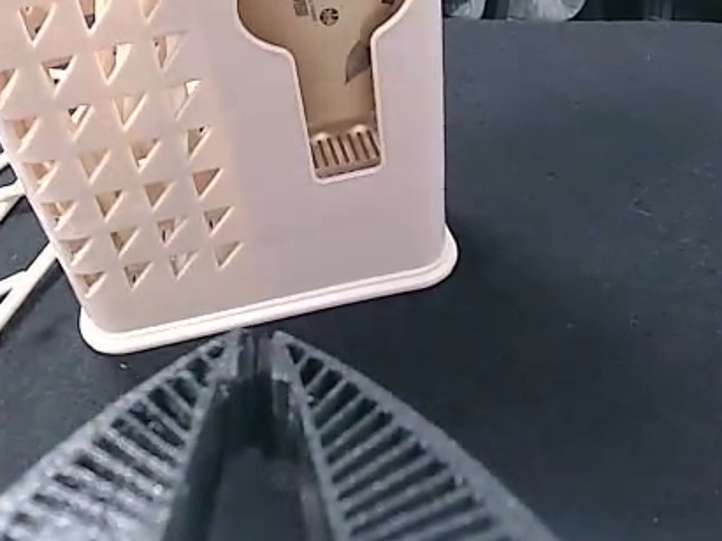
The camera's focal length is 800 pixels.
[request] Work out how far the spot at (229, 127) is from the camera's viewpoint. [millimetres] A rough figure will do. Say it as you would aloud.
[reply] Two hundred thirty-eight millimetres.
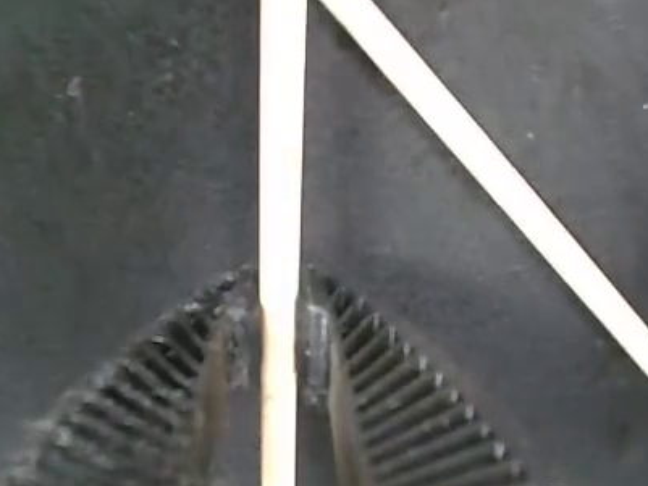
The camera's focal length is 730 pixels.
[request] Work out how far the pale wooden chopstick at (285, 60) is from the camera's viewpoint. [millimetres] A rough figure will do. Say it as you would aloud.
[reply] One hundred fourteen millimetres.
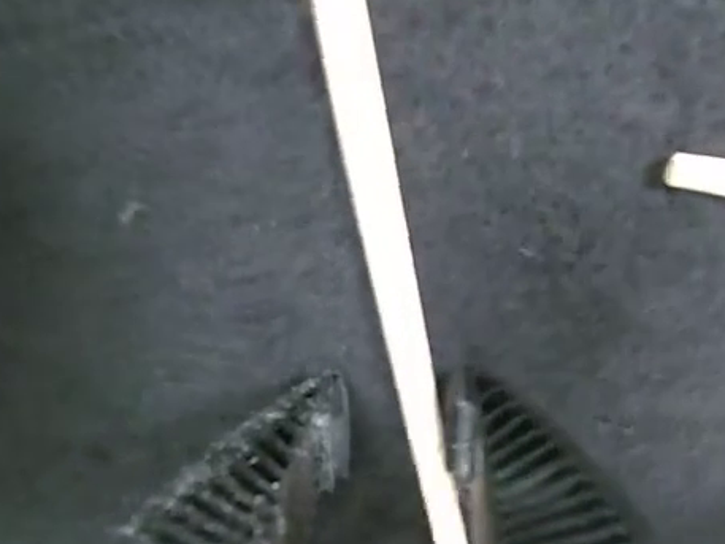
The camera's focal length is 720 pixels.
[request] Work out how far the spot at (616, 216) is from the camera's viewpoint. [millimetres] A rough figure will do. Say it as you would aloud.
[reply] One hundred five millimetres.
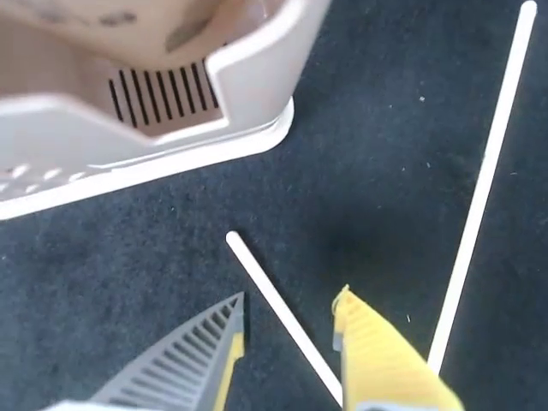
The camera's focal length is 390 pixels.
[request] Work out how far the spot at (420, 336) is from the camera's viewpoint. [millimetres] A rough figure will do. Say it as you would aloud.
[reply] One hundred ninety-three millimetres.
